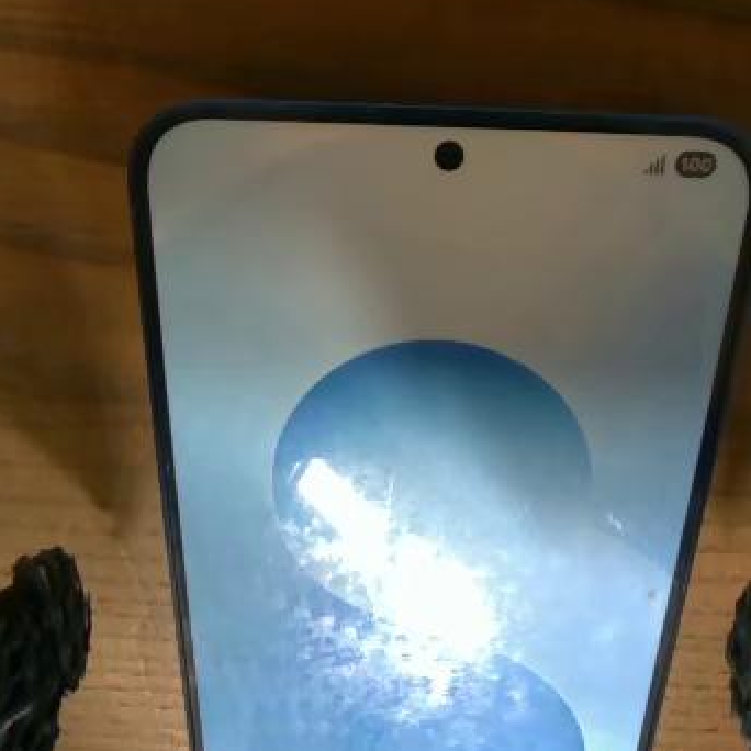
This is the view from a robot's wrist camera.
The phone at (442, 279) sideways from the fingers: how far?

Right 0.5 centimeters.

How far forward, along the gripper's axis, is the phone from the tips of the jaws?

1.3 centimeters.

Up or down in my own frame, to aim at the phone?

Up.

